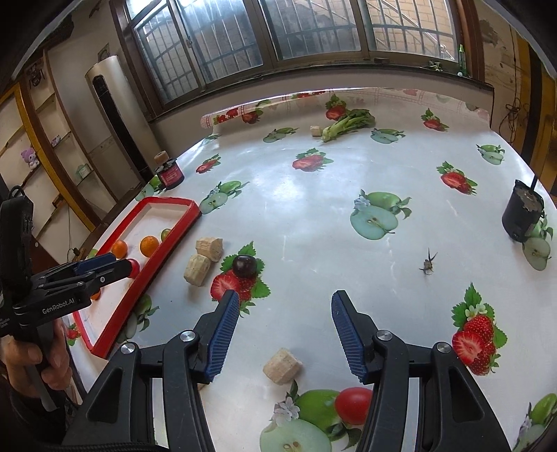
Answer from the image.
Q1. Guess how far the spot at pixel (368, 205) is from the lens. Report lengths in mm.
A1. 264 mm

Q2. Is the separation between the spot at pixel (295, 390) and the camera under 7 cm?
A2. no

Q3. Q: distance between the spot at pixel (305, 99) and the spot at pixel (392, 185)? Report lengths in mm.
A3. 393 mm

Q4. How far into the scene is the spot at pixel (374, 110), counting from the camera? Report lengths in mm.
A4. 450 mm

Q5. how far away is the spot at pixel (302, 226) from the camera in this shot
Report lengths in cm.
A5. 26.8 cm

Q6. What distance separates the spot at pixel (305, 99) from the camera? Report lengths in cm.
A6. 50.2 cm

